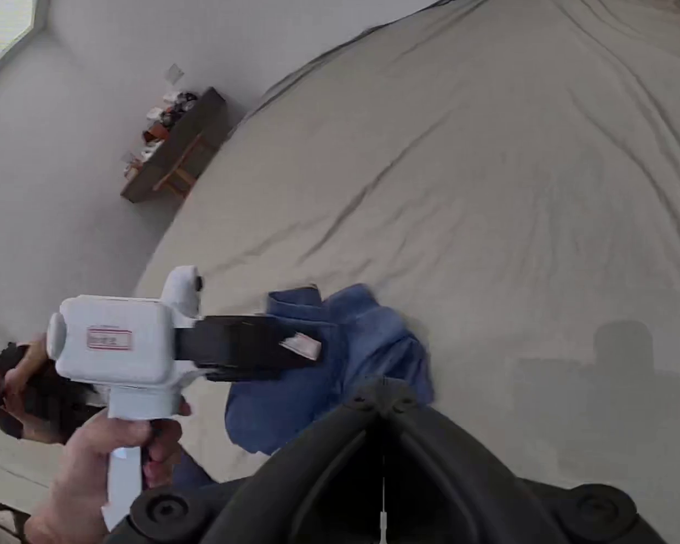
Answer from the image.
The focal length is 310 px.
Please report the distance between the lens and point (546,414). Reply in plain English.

From where the picture was taken, point (546,414) is about 20.3 centimetres away.

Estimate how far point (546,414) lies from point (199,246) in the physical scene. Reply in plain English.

Measured point to point, point (199,246) and point (546,414) are 88.7 centimetres apart.

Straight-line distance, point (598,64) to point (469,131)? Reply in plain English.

The real-world distance between point (598,64) and point (469,131) is approximately 27.2 centimetres.

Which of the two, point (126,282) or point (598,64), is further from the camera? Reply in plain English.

Given point (126,282) and point (598,64), the farther one from the lens is point (126,282).

